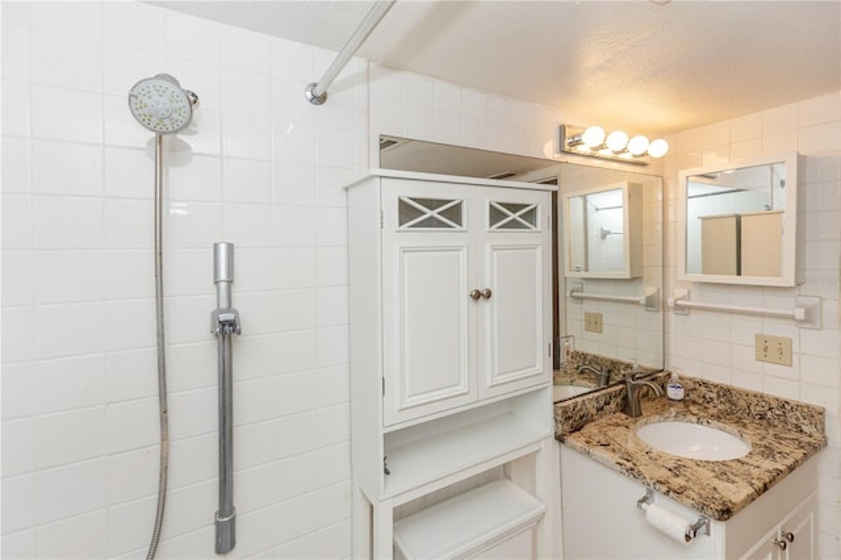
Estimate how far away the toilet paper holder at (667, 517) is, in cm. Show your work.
Edges: (637, 500), (708, 535)
Physical size ≈ 21.7 cm
Apparent size = √((708 − 637)² + (535 − 500)²) = 79 px
Focal length ≈ 400 px
Depth = focal length × physical size ÷ apparent size = 400 × 21.7 ÷ 79 = 109.9 cm
